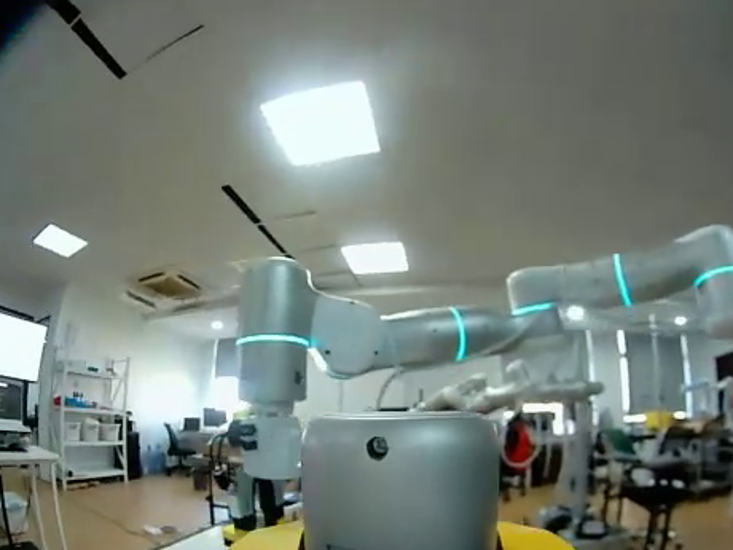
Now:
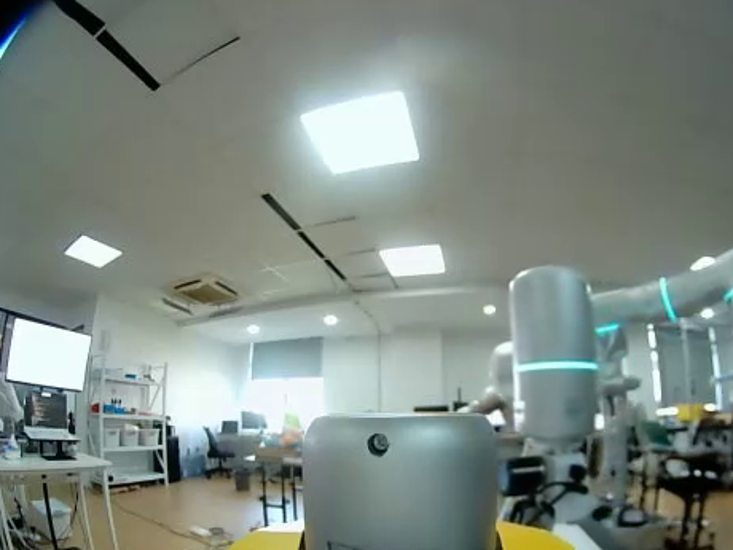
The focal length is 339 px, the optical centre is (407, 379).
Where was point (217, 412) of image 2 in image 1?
[179, 408]
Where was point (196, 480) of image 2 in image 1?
[156, 478]
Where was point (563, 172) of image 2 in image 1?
[531, 170]
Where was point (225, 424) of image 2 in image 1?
[187, 421]
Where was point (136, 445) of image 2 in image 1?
[96, 440]
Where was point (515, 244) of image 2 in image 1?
[480, 244]
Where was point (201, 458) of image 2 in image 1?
[161, 455]
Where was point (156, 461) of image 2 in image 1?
[117, 457]
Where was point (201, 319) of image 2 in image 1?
[165, 313]
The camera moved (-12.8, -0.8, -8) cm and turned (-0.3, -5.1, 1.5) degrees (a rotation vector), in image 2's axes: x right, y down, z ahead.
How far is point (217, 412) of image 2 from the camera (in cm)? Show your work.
Same point in image 1: (179, 408)
Lens distortion: too large to triangulate
Depth by eye ≈ 513.1 cm
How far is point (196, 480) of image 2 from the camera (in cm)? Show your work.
Same point in image 1: (156, 478)
Lens distortion: too large to triangulate
Depth by eye ≈ 432.8 cm
